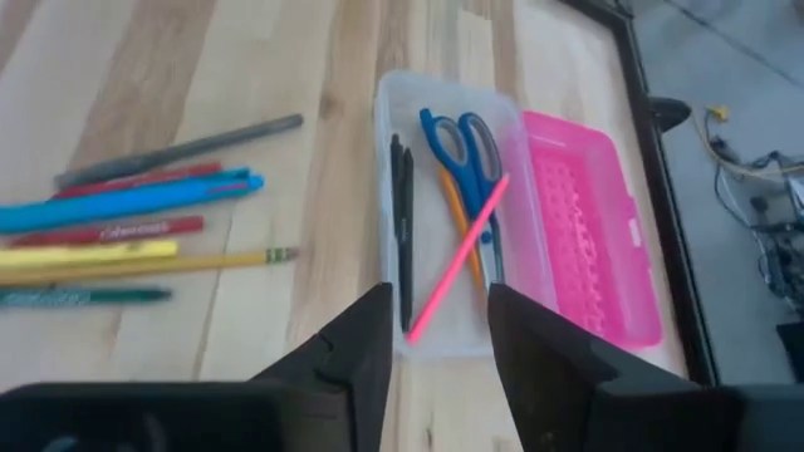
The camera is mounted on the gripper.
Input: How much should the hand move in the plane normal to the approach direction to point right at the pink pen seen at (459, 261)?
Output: 1.2 inches to the right and 2.9 inches down
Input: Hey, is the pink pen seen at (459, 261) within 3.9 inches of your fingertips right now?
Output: No
